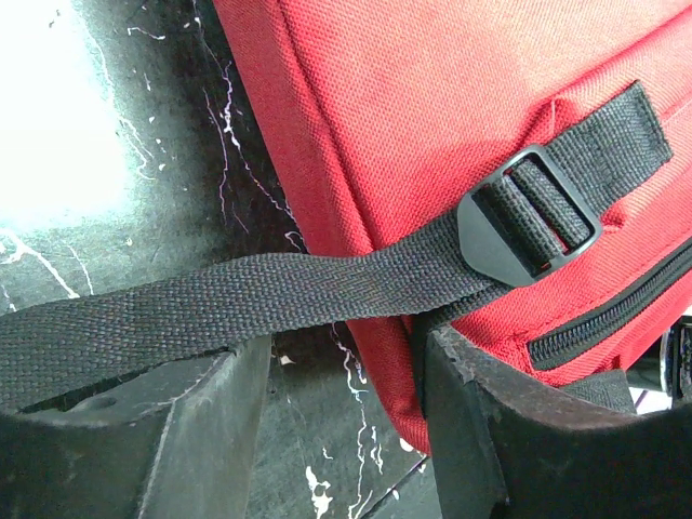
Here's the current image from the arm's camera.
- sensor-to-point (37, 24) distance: 6 inches
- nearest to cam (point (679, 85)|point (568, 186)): point (568, 186)
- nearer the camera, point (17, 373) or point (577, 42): point (17, 373)
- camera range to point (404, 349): 6 inches
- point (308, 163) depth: 5 inches
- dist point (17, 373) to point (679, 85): 8 inches
